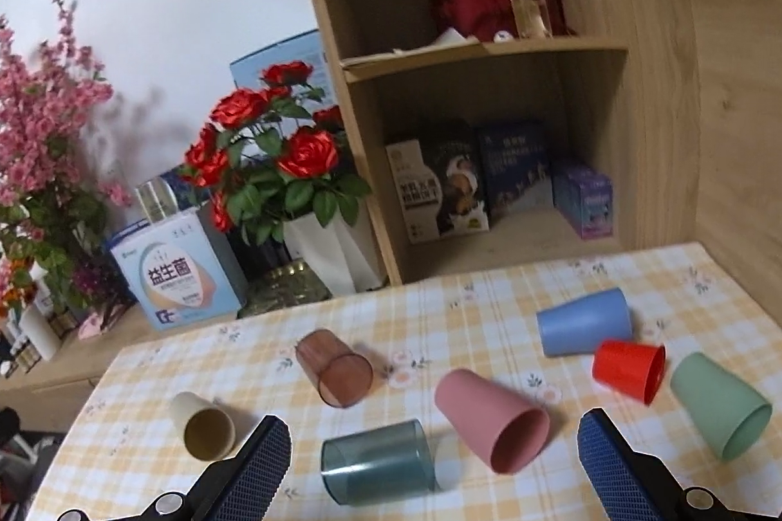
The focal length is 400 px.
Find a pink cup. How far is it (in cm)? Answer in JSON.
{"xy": [499, 424], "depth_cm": 31.6}
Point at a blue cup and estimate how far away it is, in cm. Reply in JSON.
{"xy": [578, 326], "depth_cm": 42.3}
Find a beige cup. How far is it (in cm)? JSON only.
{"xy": [206, 430], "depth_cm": 43.2}
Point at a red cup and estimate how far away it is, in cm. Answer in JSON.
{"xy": [628, 366], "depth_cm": 36.0}
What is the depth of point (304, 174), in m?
0.48
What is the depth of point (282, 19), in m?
0.67
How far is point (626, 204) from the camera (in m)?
0.62
